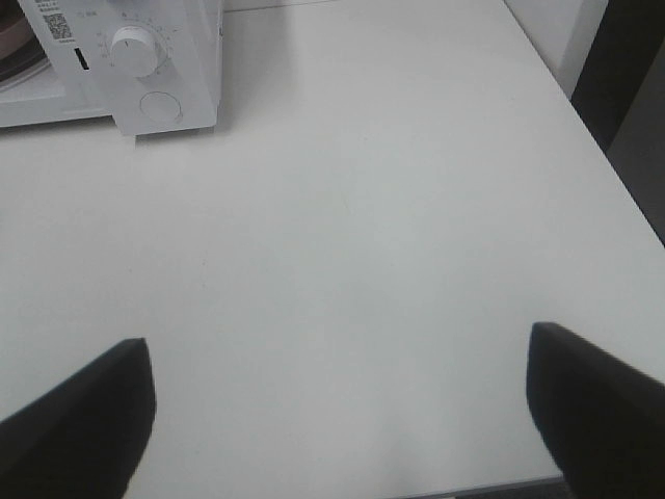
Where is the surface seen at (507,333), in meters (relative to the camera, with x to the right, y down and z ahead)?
(0.127, 0.074, 0.379)

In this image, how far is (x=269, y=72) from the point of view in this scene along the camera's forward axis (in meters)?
0.582

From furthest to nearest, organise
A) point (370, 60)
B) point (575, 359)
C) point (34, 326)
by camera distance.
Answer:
1. point (370, 60)
2. point (34, 326)
3. point (575, 359)

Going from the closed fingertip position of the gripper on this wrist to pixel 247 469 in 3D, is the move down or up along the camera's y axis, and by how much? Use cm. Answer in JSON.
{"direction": "down", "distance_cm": 11.9}

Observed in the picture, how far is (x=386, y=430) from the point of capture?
34.0 cm

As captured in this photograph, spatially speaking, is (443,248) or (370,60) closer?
(443,248)

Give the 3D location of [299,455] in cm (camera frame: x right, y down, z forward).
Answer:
(-2.0, 14.3, 33.3)

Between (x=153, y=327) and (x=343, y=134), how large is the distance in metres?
0.255

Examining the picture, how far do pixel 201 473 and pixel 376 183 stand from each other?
0.894 feet

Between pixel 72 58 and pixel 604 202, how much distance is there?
46.2 cm

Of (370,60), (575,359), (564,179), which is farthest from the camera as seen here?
(370,60)

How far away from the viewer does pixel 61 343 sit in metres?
0.388

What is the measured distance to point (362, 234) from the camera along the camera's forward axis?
0.439m

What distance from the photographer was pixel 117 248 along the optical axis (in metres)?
0.440

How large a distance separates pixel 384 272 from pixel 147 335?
0.614 ft

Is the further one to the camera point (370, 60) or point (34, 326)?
point (370, 60)

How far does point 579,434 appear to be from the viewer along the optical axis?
3.94 inches

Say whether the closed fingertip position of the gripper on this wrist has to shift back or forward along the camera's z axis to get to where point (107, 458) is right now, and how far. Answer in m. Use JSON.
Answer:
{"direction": "back", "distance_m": 0.023}

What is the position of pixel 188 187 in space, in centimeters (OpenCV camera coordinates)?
(-13.2, -4.0, 48.0)

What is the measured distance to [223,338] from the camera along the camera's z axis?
15.18 inches

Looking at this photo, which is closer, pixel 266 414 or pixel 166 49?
pixel 266 414

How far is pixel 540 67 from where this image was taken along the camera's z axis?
57.0 centimetres

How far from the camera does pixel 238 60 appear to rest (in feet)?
1.961

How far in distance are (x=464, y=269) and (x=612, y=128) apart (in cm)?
34.7

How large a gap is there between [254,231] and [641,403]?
0.382 meters

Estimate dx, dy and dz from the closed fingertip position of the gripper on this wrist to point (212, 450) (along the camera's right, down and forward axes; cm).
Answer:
(-7.7, 11.1, 21.8)

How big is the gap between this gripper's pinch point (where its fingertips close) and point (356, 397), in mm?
248
